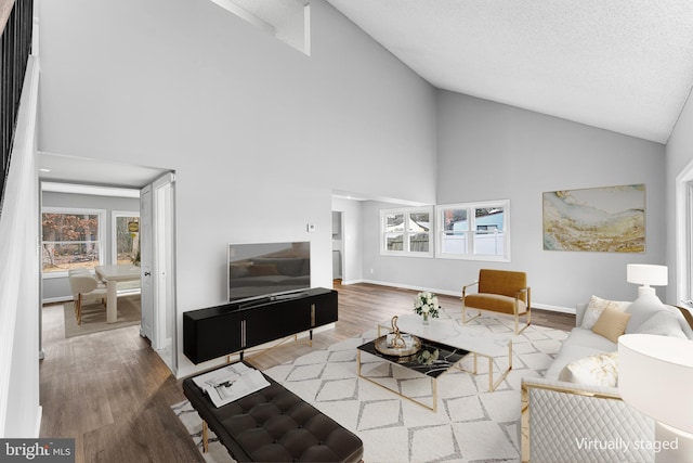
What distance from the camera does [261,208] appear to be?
396 centimetres

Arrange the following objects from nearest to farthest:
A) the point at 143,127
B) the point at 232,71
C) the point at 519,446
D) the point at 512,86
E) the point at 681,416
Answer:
1. the point at 681,416
2. the point at 519,446
3. the point at 143,127
4. the point at 232,71
5. the point at 512,86

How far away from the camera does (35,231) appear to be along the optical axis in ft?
8.38

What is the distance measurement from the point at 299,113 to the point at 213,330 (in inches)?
120

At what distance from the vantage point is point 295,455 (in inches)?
60.7

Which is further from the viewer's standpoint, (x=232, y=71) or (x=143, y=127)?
(x=232, y=71)

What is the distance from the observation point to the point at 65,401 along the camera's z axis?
107 inches

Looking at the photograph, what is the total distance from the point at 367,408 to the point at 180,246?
96.5 inches

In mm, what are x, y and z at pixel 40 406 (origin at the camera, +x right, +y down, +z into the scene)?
(-2636, 1502, 2641)

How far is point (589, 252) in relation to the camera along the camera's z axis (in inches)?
201

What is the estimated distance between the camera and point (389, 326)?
145 inches

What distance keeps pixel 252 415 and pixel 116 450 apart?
1.15m

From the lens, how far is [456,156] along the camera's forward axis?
6.73 m

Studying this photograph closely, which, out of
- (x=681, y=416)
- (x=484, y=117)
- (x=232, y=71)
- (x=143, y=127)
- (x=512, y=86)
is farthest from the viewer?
(x=484, y=117)

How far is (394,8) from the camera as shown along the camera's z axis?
4.02 meters

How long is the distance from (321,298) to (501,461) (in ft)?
8.71

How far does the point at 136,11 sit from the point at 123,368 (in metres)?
3.68

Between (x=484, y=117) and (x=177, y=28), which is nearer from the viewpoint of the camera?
(x=177, y=28)

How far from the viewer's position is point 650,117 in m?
3.59

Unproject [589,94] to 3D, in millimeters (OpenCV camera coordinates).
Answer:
(2863, -1607, 3609)

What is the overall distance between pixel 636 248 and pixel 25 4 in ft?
23.2

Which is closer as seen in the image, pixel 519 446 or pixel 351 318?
pixel 519 446

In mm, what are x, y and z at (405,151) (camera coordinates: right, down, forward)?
(1192, -1618, 6188)
